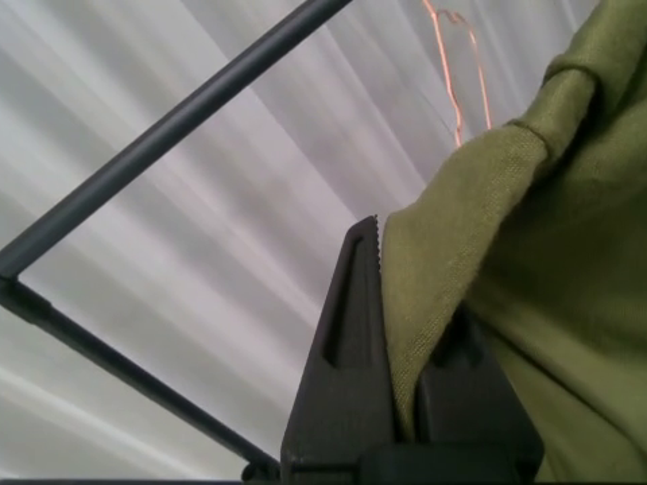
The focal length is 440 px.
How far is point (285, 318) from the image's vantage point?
4.107 feet

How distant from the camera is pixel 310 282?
1209 millimetres

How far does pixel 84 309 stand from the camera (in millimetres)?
1032

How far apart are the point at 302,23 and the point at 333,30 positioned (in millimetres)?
472

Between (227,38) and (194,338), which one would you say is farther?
(194,338)

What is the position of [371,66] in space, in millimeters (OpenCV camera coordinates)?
(118, -426, 1054)

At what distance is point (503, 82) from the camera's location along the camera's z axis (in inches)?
46.75

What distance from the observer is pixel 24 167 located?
0.889m

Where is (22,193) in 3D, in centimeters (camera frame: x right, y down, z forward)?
(-60.4, -9.9, 90.8)

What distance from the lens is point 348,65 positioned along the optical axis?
1.032 m

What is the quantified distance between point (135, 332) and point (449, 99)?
39.32 inches

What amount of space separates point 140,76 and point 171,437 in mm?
974

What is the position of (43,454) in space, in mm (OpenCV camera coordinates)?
(-717, 547, 1154)

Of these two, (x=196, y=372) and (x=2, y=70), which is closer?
(x=2, y=70)

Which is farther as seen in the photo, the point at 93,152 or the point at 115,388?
the point at 115,388

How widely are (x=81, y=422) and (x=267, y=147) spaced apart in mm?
869

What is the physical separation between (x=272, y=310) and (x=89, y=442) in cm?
60.8

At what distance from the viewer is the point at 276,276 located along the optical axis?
1.180 metres

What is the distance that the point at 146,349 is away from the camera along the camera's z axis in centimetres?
112.1

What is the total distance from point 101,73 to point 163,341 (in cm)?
64.5

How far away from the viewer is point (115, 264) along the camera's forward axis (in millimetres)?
1037
